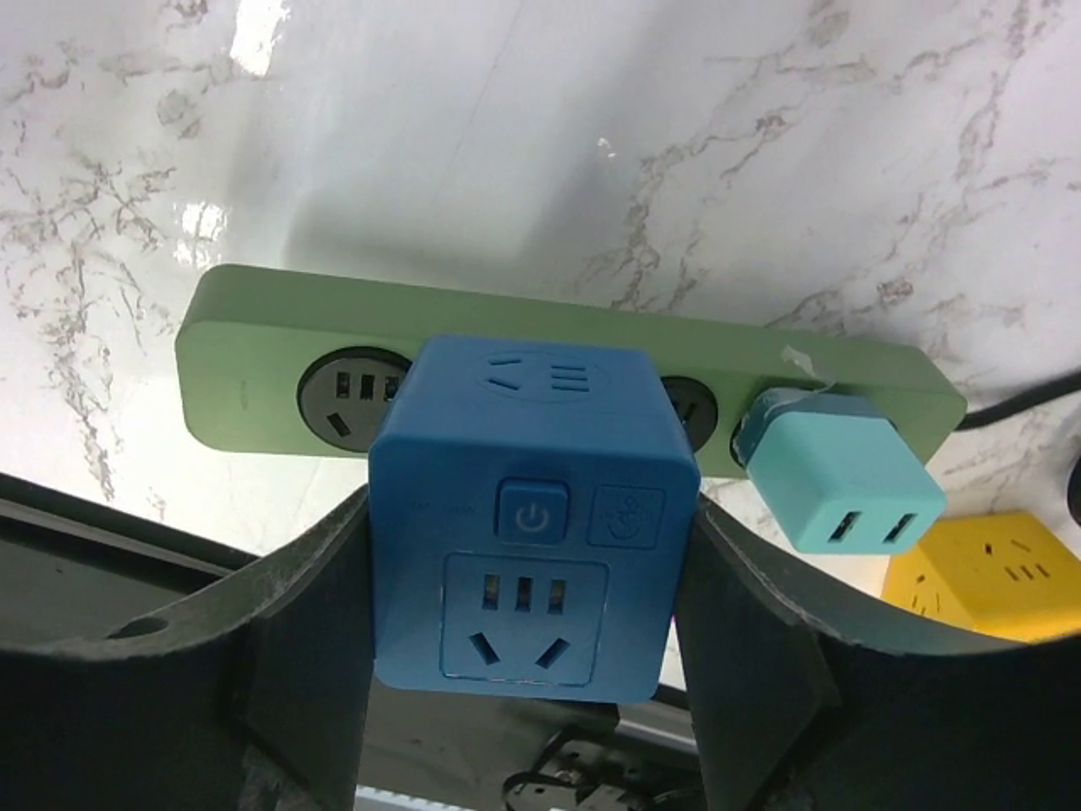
Suppose a person claims the plug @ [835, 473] is farther from the lens than the yellow block @ [997, 575]. Is that person wrong or right?
Wrong
If the only one of the yellow block @ [997, 575] and the plug left unmoved is the one nearest the lens, is the plug left unmoved?
Yes
If you covered the half of the photo that does show the plug, which half would stay visible, left or right?
Left
The yellow block @ [997, 575] would fall on which page of a book spread, right or left, if the image is printed as-is?
Right
